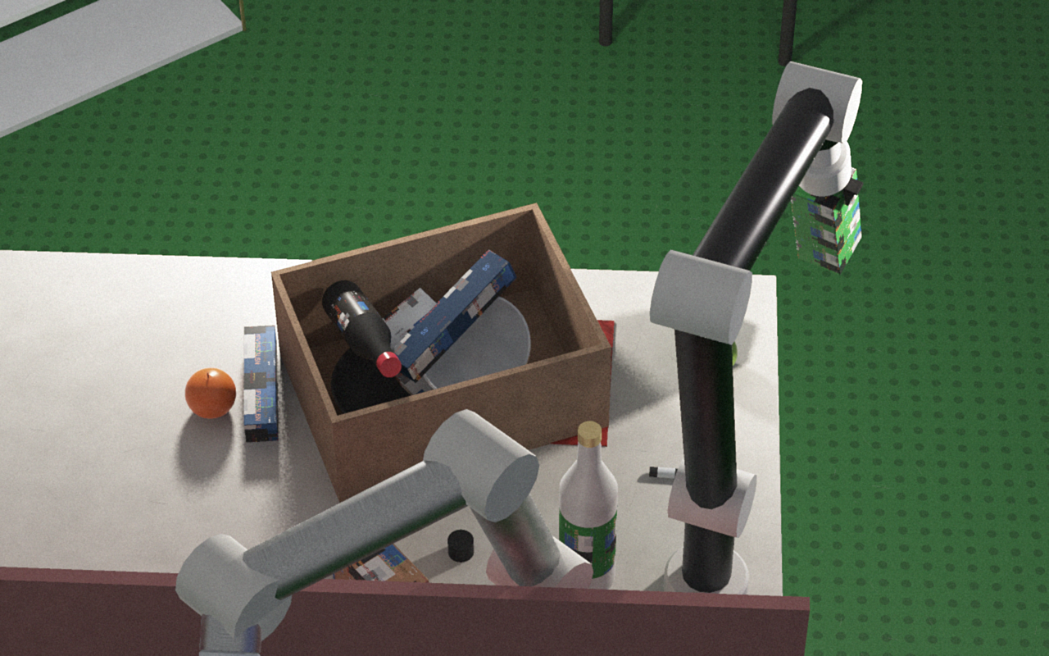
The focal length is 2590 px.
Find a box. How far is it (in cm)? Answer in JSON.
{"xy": [453, 315], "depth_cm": 357.8}
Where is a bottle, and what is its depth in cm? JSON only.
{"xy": [361, 325], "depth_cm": 356.9}
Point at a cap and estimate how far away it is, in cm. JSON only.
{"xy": [460, 545], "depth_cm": 350.2}
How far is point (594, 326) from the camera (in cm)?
358.0
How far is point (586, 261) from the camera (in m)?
5.032
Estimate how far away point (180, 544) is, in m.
3.542
